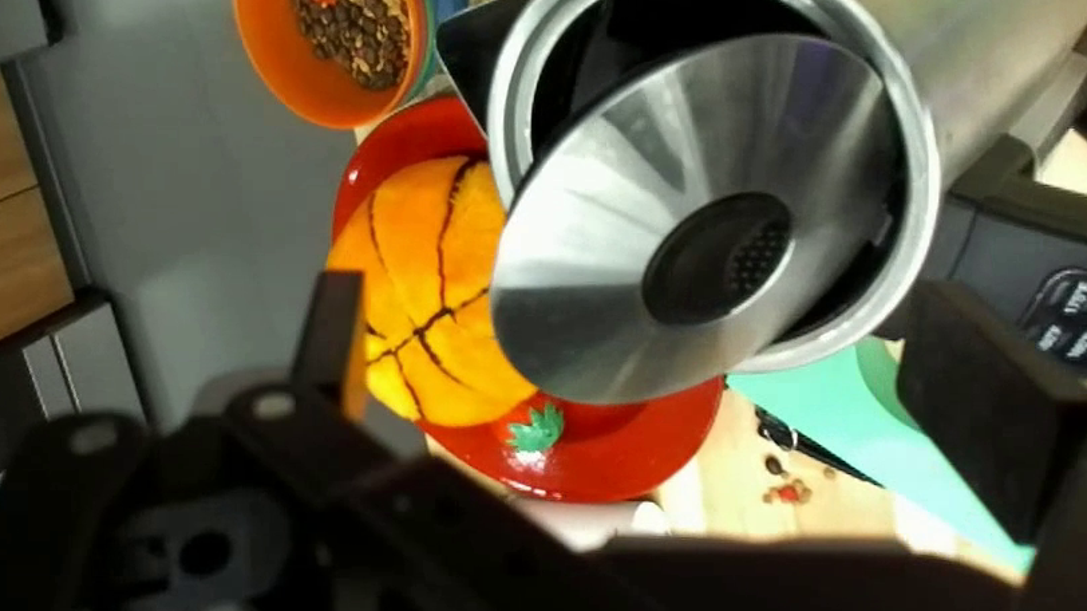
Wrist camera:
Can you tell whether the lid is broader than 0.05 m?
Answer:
yep
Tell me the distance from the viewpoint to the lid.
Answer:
0.205 m
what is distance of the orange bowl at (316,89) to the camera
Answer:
0.547 m
